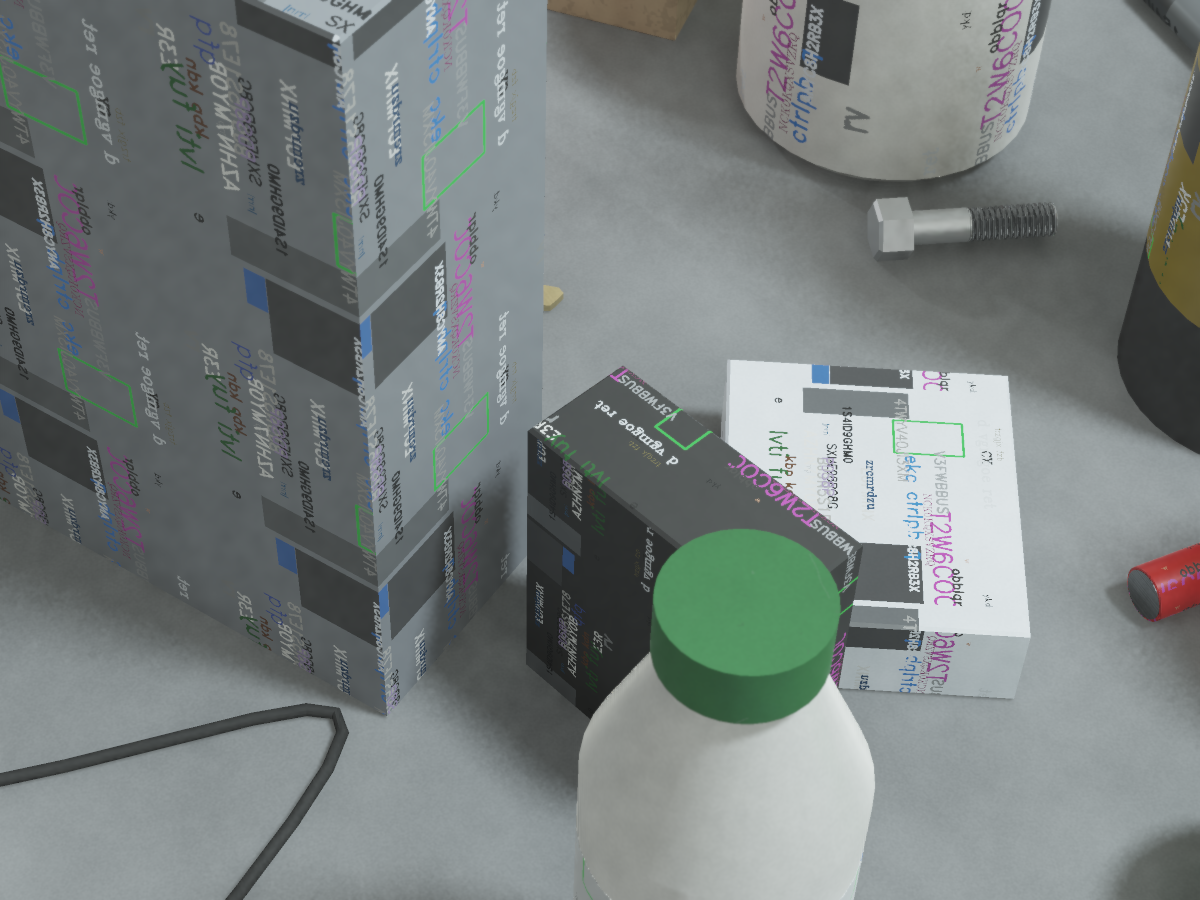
please estimate depth for the box near (906,510)
I need it in centimeters. Answer in a sentence.
=> From where the picture was taken, the box near (906,510) is about 55.9 centimetres away.
Need to know how much deeper pixel (963,406) is than the bottle near (728,740). I need it in centimeters. Answer in a sentence.
=> The depth gap between the bottle near (728,740) and the farther pixel (963,406) is 20.8 centimetres.
How far away does pixel (704,698) sit from the point where this was shot (centimeters)? Answer in a sentence.
=> Looking through the camera, pixel (704,698) is about 36.7 centimetres away.
